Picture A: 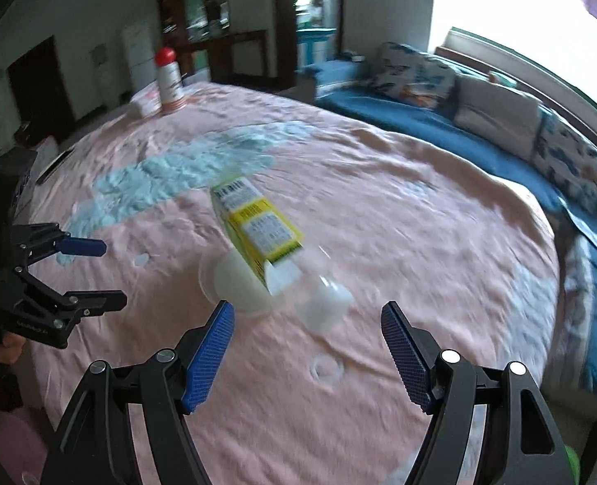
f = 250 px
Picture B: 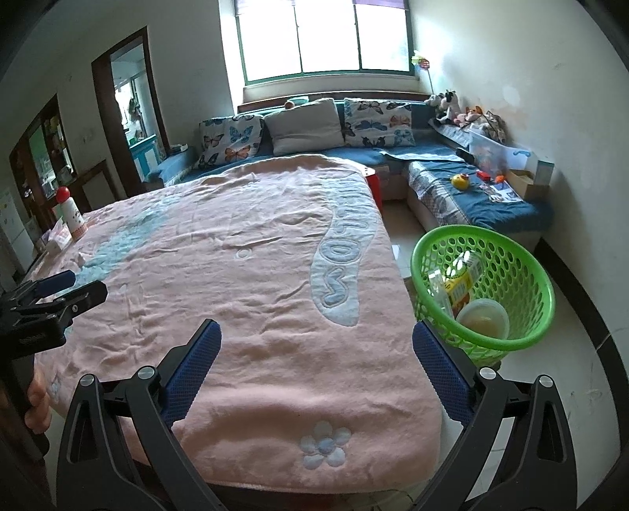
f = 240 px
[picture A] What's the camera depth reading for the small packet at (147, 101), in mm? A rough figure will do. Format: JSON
{"value_mm": 564}
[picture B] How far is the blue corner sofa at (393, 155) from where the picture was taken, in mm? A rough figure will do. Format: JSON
{"value_mm": 1560}
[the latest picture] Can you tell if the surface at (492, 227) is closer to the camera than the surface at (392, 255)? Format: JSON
{"value": false}
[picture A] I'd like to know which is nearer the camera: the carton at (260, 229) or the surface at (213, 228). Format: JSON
{"value": "carton at (260, 229)"}
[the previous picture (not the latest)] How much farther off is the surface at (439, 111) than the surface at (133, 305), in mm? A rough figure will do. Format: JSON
{"value_mm": 1086}
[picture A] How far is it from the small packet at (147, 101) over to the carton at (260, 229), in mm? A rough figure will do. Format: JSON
{"value_mm": 695}
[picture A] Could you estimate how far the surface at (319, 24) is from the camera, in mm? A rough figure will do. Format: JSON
{"value_mm": 2846}
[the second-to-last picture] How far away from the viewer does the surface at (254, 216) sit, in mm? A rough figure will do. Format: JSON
{"value_mm": 195}
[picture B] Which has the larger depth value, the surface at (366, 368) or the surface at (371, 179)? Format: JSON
{"value": "surface at (371, 179)"}
